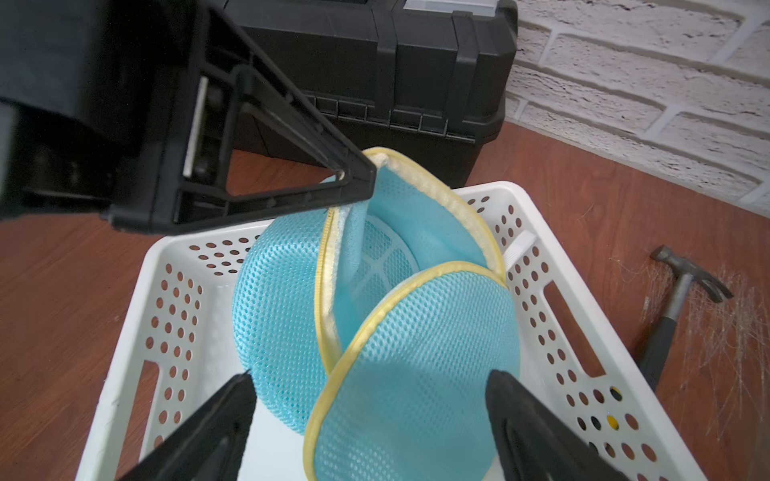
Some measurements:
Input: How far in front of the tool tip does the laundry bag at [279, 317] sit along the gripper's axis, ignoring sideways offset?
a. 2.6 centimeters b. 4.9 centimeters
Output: b
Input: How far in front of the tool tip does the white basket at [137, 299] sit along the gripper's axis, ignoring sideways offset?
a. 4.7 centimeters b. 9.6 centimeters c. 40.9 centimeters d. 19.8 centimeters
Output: b
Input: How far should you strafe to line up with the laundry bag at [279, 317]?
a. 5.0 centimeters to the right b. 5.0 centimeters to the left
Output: b
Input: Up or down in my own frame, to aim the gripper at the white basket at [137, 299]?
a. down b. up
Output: a
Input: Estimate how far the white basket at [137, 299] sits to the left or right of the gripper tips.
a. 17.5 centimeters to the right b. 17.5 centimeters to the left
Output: b
